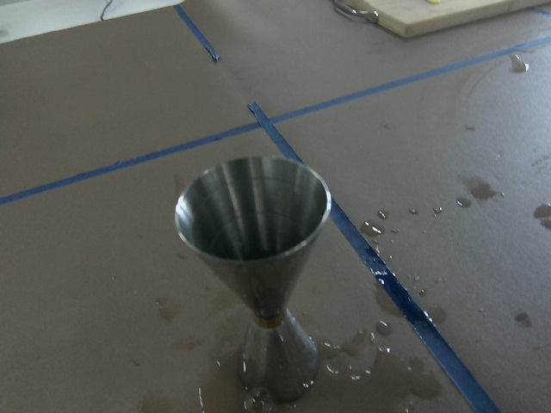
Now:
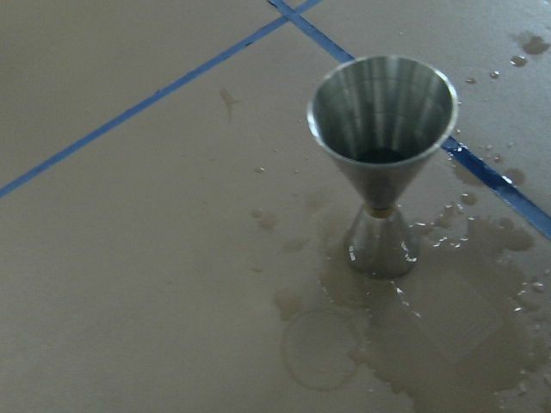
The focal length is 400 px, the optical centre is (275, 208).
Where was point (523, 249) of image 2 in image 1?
[431, 399]
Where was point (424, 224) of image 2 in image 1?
[329, 346]
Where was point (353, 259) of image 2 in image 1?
[244, 370]
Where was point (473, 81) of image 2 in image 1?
[416, 212]
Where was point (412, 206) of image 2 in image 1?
[323, 324]
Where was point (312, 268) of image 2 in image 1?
[196, 373]
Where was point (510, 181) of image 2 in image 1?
[430, 318]
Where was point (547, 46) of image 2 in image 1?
[493, 193]
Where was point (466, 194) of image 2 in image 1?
[383, 322]
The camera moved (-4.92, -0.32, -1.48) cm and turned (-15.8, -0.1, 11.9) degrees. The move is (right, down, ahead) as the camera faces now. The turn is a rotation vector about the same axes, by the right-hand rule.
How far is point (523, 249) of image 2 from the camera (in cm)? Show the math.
In image 1: (431, 399)
Lens distortion: small
With the camera's turn undone = (431, 399) rotated by (15.8, 0.1, -11.9) degrees = (443, 245)
Parallax in x = 443 − 523 = -80 px
Pixels from centre = 443 − 275 = 168 px
Depth = (focal length × move right − pixels from centre × move ahead) / parallax = (400 × (-4.92) − 168 × (-1.48)) / (-80) = (-1968 − (-248.64)) / (-80) = -1719.36 / (-80) = 21.5 cm
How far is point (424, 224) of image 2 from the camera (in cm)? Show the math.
In image 1: (329, 346)
Lens distortion: small
With the camera's turn undone = (329, 346) rotated by (15.8, 0.1, -11.9) degrees = (342, 218)
Parallax in x = 342 − 424 = -82 px
Pixels from centre = 342 − 275 = 67 px
Depth = (focal length × move right − pixels from centre × move ahead) / parallax = (400 × (-4.92) − 67 × (-1.48)) / (-82) = (-1968 − (-99.16)) / (-82) = -1868.84 / (-82) = 22.8 cm
